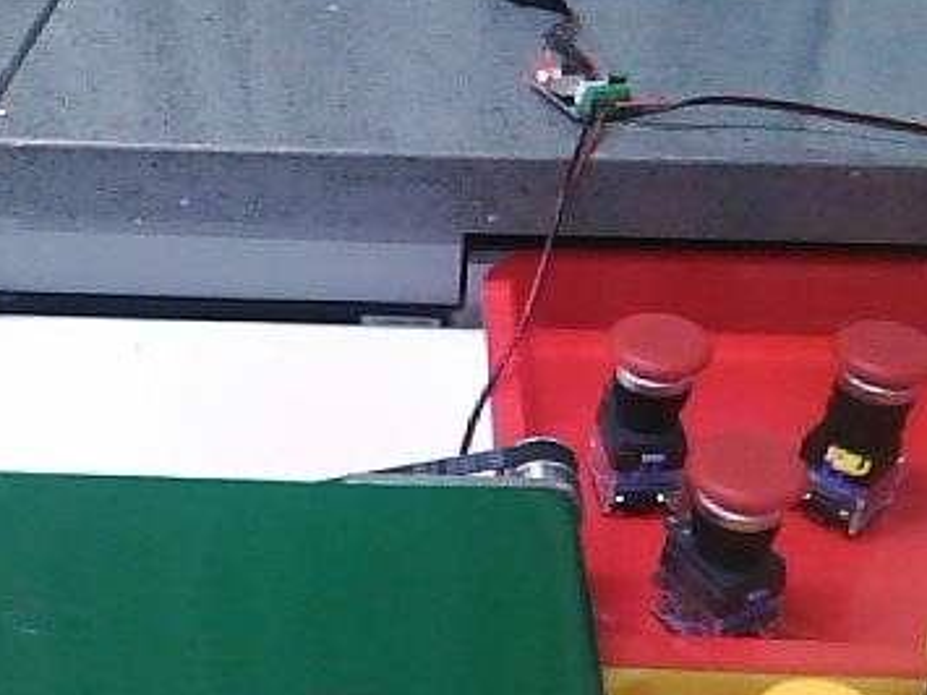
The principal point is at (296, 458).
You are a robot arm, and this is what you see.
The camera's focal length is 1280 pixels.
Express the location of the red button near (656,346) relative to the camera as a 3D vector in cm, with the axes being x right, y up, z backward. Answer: [13.1, 4.1, -47.1]
